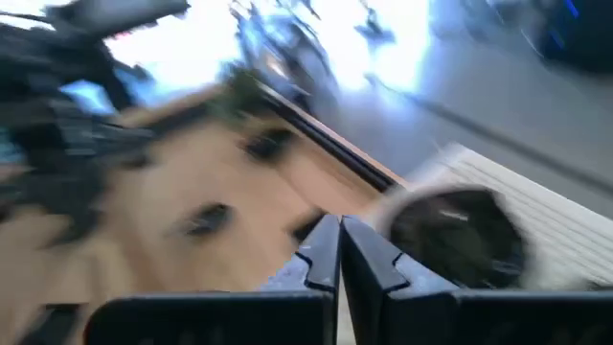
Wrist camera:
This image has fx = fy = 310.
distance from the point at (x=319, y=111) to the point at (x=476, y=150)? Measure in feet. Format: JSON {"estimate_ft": 3.6}
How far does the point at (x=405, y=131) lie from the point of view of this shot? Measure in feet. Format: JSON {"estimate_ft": 6.6}
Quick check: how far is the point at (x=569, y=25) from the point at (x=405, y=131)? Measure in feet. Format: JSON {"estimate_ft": 4.8}
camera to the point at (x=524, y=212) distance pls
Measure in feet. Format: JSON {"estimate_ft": 0.8}
